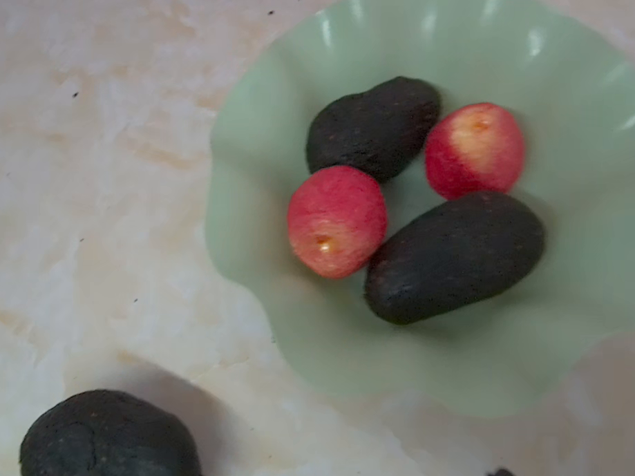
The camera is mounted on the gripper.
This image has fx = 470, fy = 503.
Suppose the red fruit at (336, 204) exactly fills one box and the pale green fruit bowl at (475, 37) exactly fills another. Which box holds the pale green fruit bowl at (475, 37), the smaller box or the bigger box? The bigger box
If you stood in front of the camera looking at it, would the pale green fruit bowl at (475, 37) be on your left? Yes
